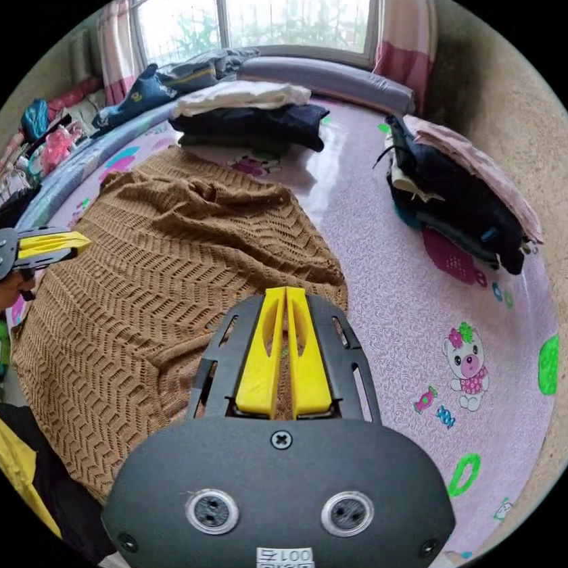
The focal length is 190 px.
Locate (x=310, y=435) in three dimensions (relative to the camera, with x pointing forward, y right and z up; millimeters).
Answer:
(43, 8, -42)

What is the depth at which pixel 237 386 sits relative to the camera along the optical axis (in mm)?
62

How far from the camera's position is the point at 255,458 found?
1.45 inches

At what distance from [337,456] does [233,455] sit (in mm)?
28

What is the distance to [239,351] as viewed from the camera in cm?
7.5

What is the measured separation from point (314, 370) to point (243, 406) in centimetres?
3.0

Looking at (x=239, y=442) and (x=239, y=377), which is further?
(x=239, y=377)

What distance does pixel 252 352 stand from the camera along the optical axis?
76mm

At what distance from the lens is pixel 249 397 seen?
0.059 meters

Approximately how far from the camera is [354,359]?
0.072 metres

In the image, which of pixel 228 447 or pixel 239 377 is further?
pixel 239 377

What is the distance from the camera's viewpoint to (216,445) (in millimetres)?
39

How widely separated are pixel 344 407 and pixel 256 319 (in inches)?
2.21

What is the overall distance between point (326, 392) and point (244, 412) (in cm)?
3.0

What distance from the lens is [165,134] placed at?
43.1cm

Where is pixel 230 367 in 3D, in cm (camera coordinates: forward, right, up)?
(6.8, -2.1, -3.2)

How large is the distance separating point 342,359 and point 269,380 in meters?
0.031

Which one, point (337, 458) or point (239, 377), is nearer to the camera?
point (337, 458)

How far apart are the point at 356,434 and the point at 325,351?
0.121 feet

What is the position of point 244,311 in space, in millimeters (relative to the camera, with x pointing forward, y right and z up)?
(97, -21, -14)

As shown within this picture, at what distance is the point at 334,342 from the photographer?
80mm
